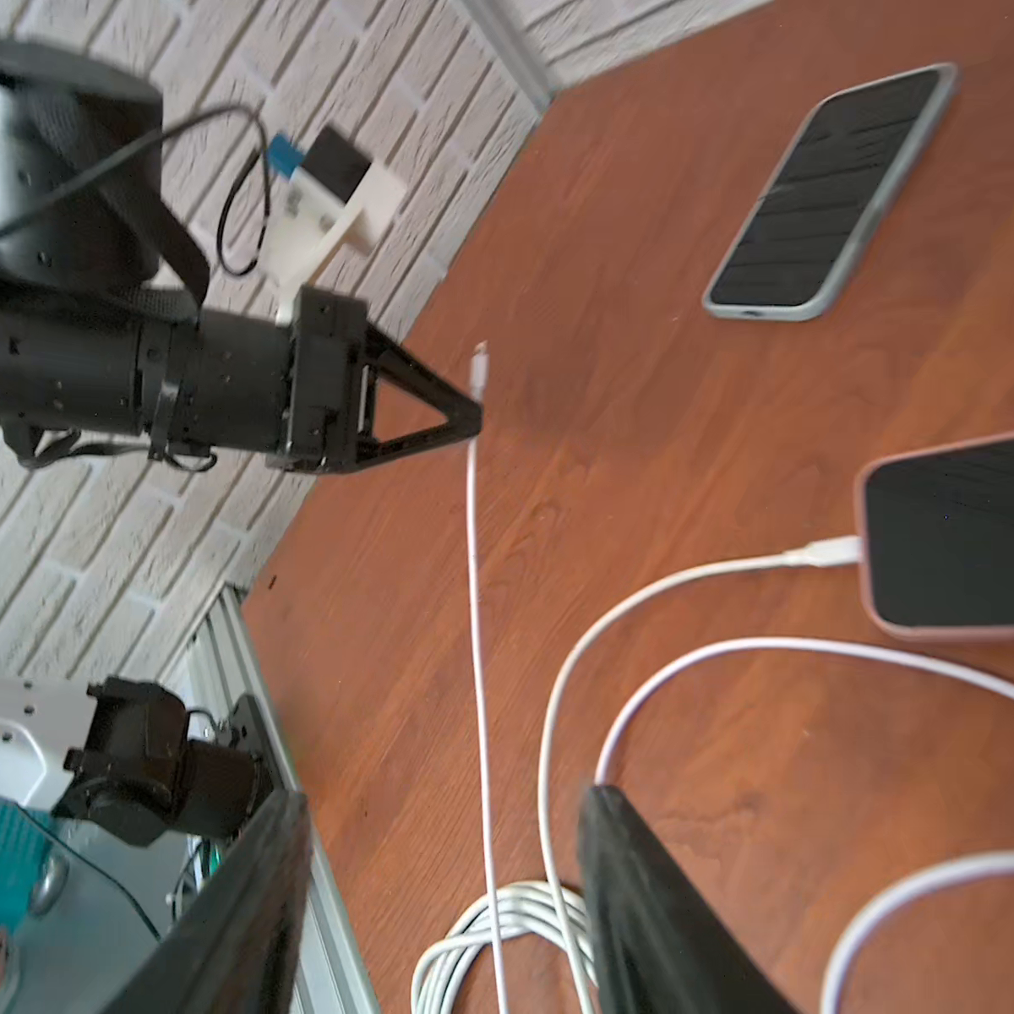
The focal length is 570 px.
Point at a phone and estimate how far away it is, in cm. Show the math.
Location: (790, 262)
Edges: (756, 319), (897, 75)
Size in pixels = √((897 - 756)² + (319 - 75)²) = 282 px
Physical size ≈ 15.6 cm
Depth = focal length × physical size / size in pixels = 570 × 15.6 / 282 = 31.5 cm
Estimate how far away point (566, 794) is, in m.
0.285
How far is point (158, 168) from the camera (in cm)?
20.3
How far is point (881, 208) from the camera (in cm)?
30.3
